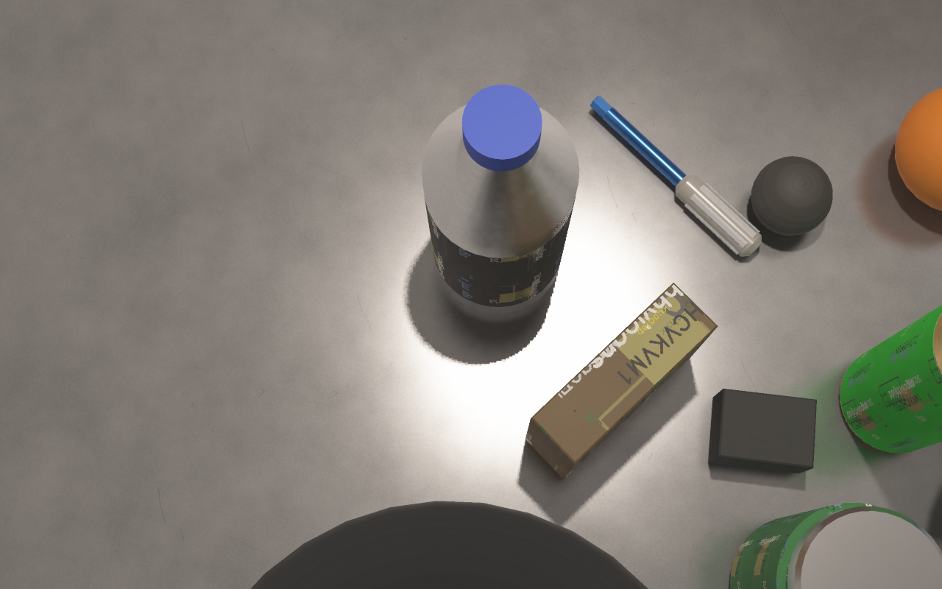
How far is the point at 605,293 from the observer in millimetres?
601

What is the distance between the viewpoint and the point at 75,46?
0.64m

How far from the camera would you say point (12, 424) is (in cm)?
58.8

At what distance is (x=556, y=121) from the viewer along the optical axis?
49.0 centimetres

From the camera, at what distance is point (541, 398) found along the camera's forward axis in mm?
588

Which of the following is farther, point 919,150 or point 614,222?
point 614,222

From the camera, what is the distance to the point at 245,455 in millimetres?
583

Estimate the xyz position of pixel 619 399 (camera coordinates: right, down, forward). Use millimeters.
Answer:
(65, 46, 512)

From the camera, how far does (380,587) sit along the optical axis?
55.6 cm

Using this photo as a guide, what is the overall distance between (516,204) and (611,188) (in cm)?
16.0

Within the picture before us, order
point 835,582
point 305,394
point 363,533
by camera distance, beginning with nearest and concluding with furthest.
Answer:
1. point 835,582
2. point 363,533
3. point 305,394

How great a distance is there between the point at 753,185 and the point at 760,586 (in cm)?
20.4

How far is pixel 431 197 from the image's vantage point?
48.4cm

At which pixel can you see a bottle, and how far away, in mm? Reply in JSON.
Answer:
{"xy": [499, 199], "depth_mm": 463}

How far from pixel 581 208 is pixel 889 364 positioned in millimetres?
177

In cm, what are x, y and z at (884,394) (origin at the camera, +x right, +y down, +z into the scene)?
(18.3, 4.5, 52.0)

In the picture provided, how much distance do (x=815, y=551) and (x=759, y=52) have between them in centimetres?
29.2

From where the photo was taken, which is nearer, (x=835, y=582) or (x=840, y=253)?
(x=835, y=582)

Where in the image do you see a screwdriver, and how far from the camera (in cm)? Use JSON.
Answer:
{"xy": [689, 188], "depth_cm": 59.8}
